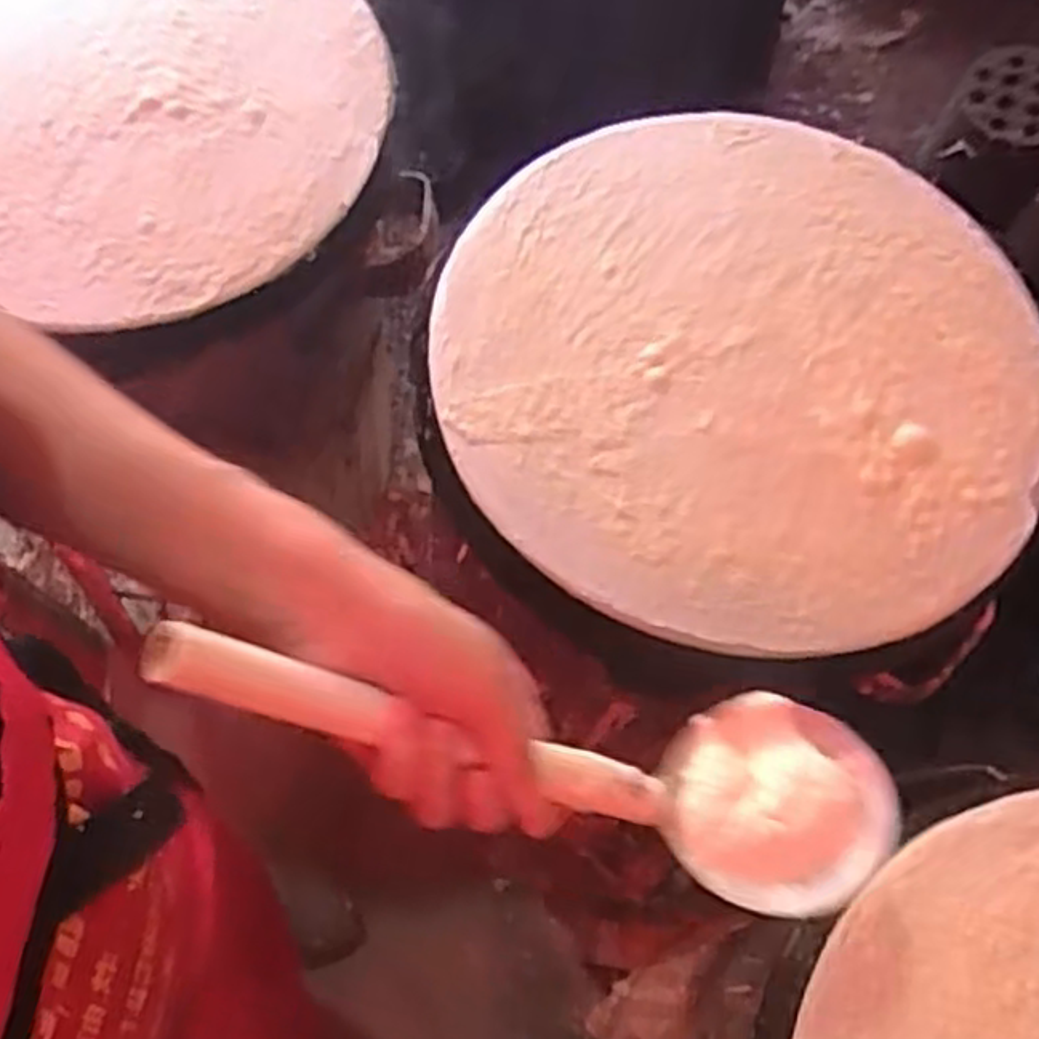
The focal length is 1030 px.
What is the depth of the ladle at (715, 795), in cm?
40.0
